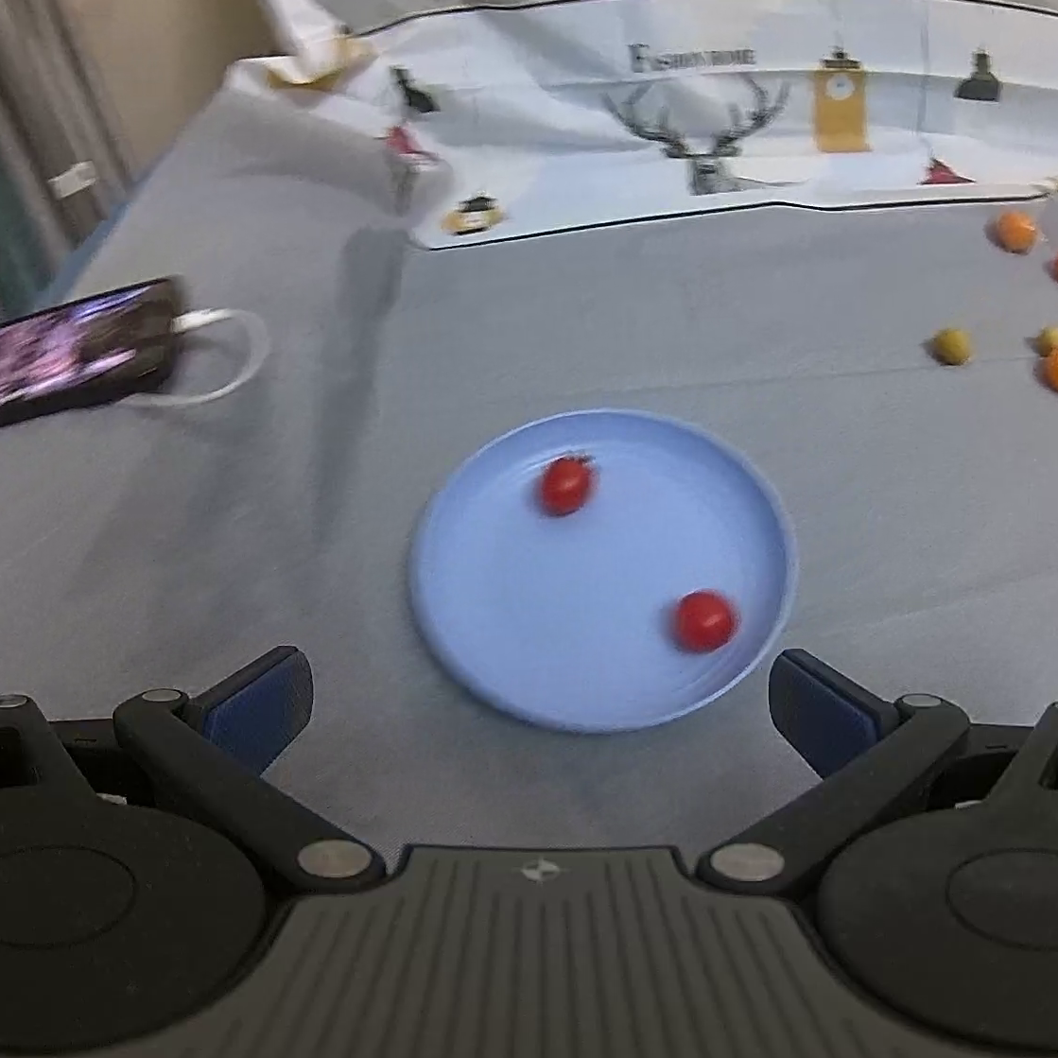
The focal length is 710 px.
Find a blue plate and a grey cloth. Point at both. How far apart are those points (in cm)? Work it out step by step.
Blue plate: at (546, 614), depth ~ 37.0 cm
Grey cloth: at (105, 554), depth ~ 25.0 cm
Difference in the image plane ~ 18.7 cm
Depth difference = 37.0 - 25.0 = 12.0 cm
Total distance = sqrt(difference in the image plane**2 + depth difference**2) = sqrt(18.7**2 + 12.0**2) = 22.2 cm
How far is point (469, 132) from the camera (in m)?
0.635
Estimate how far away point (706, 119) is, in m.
0.637
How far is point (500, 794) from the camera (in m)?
0.315
